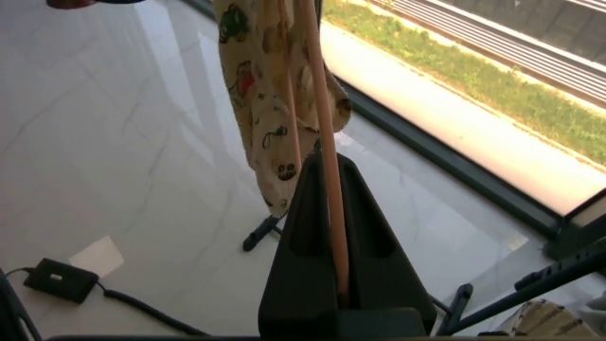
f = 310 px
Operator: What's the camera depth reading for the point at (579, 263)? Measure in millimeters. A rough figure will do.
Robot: 442
